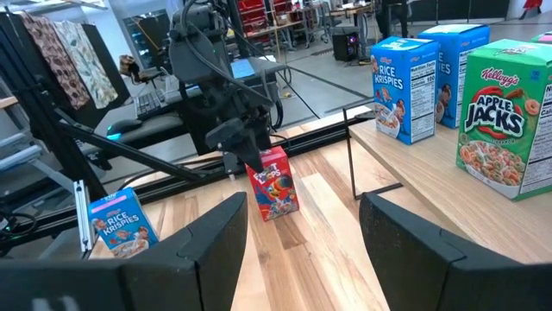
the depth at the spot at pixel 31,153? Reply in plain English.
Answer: The range from the camera to the spot at pixel 31,153 is 154.6 cm.
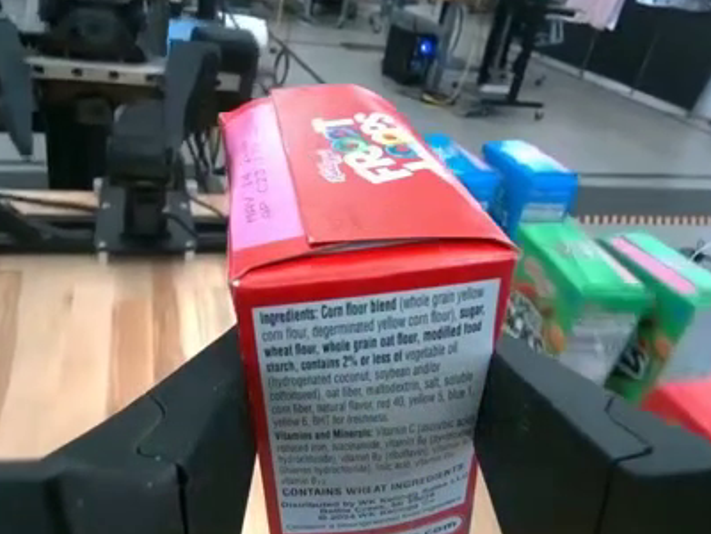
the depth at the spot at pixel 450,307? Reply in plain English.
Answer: The range from the camera to the spot at pixel 450,307 is 8.8 cm.
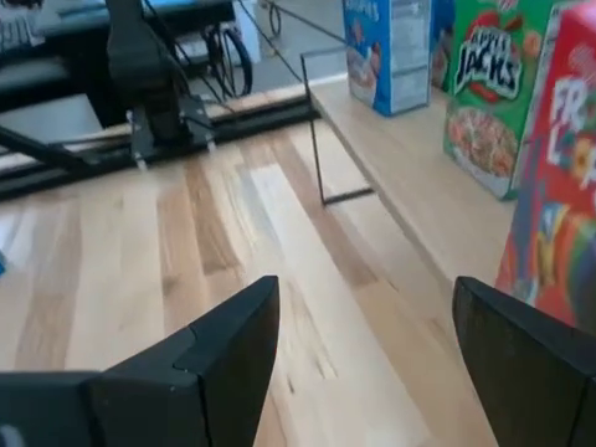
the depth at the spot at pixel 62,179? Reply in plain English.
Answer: The range from the camera to the spot at pixel 62,179 is 62.8 cm.
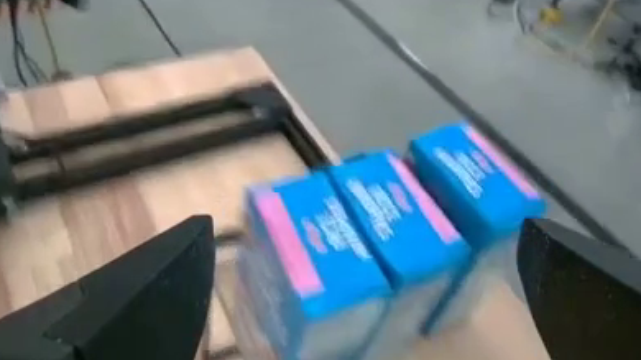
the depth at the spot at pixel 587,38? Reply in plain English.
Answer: The range from the camera to the spot at pixel 587,38 is 282.2 cm.
